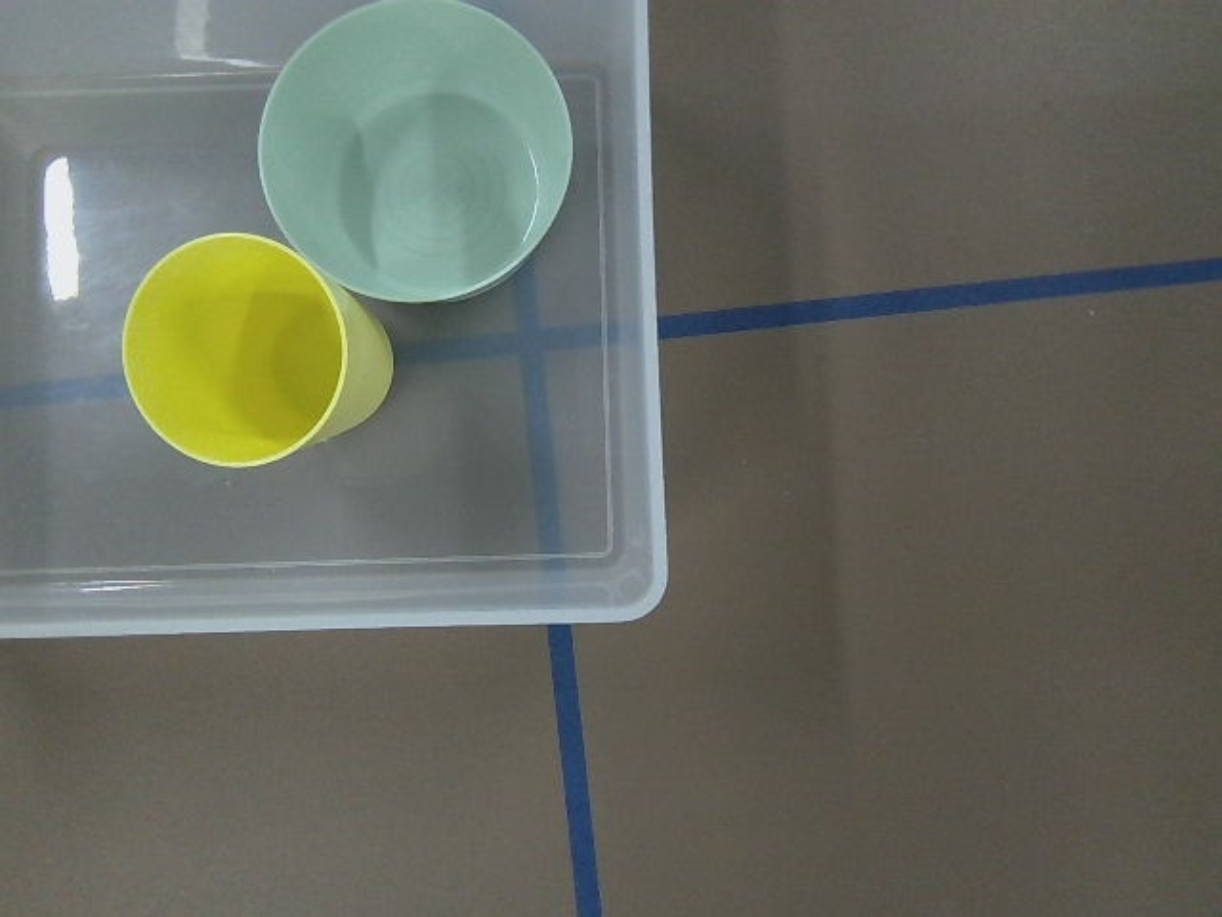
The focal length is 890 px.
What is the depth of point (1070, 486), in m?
0.379
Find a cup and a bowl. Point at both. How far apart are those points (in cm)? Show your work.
Cup: at (237, 352), depth: about 35.4 cm
Bowl: at (419, 151), depth: about 38.2 cm
Difference across the image: about 11.1 cm
Depth difference = 38.2 - 35.4 = 2.8 cm
Distance = sqrt(difference across the image^2 + depth difference^2) = sqrt(11.1^2 + 2.8^2) = 11.4 cm
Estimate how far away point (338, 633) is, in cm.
37.3
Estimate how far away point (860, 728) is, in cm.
37.3
